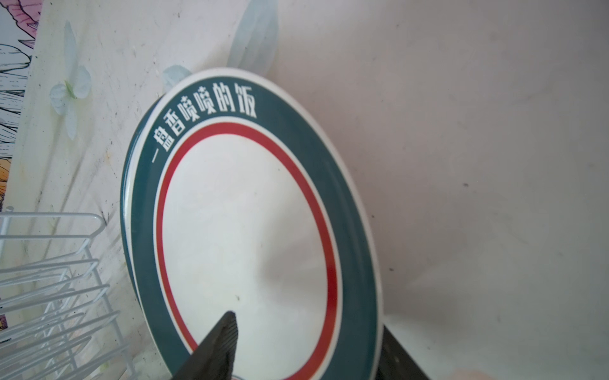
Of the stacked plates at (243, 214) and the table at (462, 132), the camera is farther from the stacked plates.
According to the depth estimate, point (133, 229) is 0.150m from the camera.
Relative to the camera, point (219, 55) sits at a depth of 0.134m.
